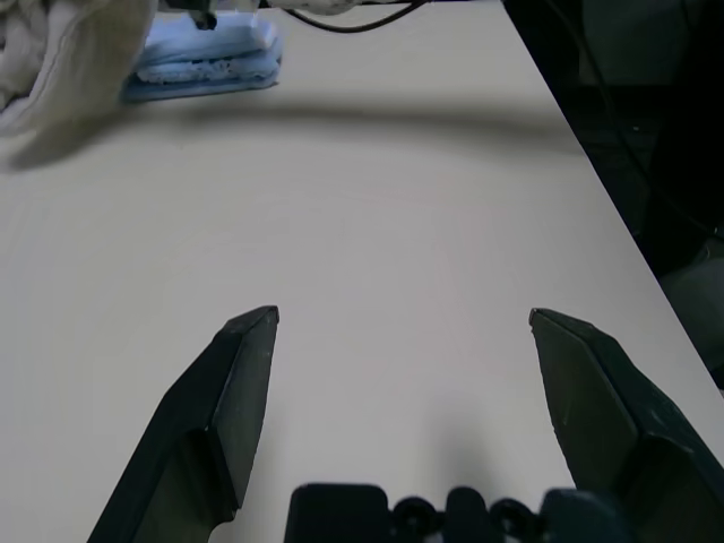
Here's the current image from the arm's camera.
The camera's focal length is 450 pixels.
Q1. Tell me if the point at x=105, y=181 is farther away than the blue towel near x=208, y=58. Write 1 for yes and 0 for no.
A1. 0

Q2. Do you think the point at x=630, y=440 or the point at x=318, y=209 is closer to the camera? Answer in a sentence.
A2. The point at x=630, y=440 is the nearer one.

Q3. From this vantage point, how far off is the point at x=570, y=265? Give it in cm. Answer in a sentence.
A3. Its depth is about 26.7 centimeters.

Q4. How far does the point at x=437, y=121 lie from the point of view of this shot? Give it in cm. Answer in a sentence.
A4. The point at x=437, y=121 sits about 41.2 centimeters away.

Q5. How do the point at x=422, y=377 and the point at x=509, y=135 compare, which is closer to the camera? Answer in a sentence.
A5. That's the point at x=422, y=377.

